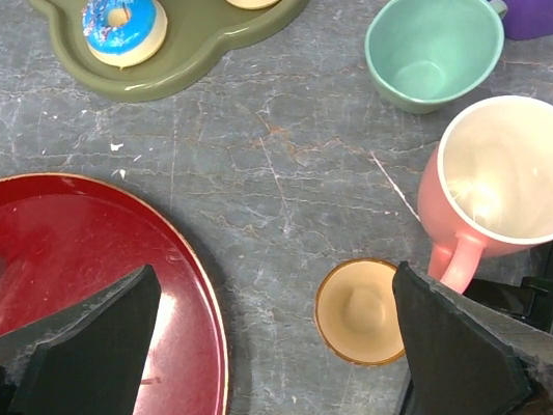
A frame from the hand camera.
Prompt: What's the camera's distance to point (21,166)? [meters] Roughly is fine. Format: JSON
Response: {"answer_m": 0.38}

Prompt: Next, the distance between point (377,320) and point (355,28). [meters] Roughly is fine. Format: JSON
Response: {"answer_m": 0.25}

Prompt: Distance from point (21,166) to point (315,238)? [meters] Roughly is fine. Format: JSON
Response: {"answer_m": 0.26}

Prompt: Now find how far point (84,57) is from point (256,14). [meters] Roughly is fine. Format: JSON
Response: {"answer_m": 0.15}

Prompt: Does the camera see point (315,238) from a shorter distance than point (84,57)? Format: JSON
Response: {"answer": true}

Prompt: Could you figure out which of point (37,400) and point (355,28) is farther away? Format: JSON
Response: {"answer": "point (355,28)"}

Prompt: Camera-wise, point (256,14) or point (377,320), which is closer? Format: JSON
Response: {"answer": "point (377,320)"}

